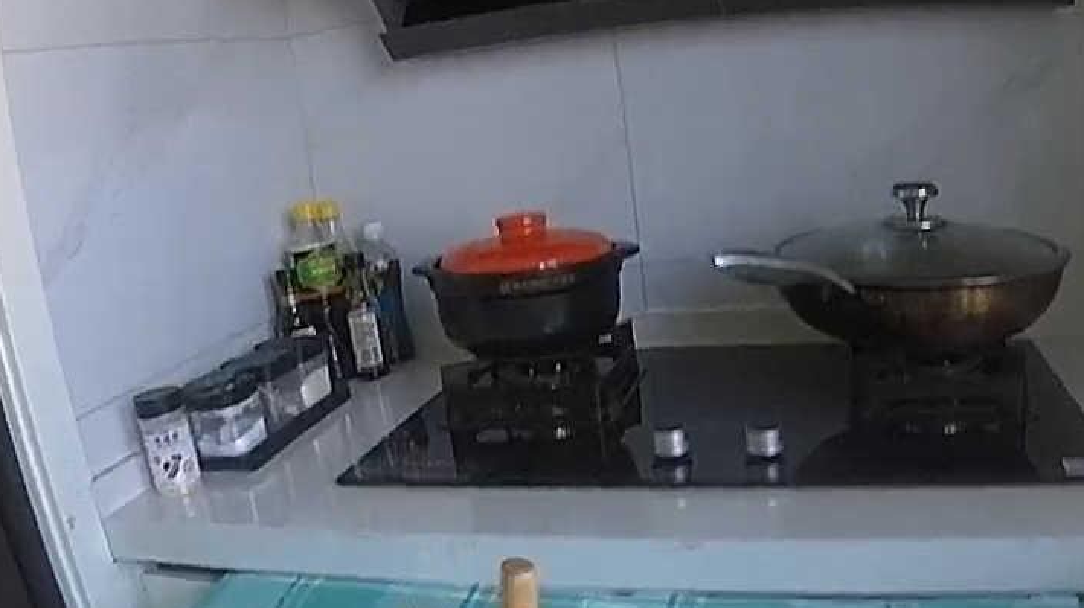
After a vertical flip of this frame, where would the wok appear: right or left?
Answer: Right
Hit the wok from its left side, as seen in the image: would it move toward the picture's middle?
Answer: No
